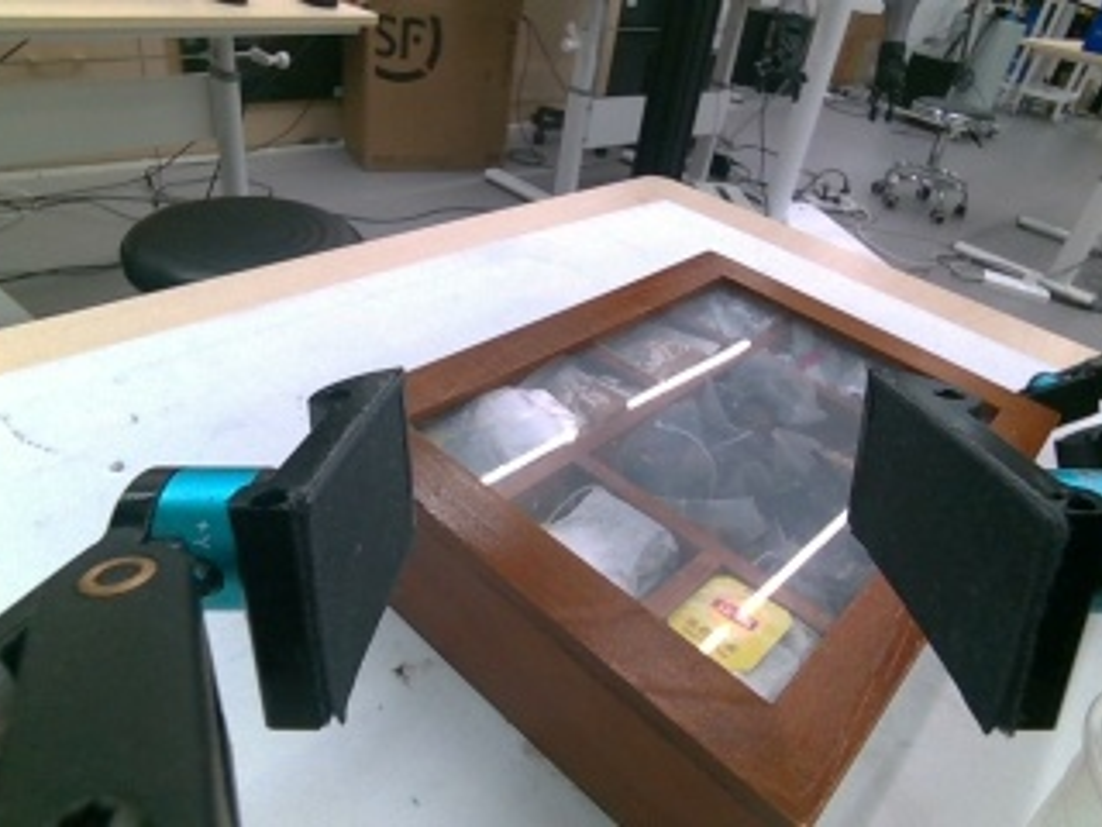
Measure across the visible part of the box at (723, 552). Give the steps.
Physical span: about 19.4 cm
Edge pixels: (417, 371), (912, 663)
Span in pixels = sqrt((912 - 417)^2 + (663 - 371)^2) = 575 px
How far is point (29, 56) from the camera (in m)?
1.913
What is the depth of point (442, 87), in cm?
259.3
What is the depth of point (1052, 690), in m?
0.075
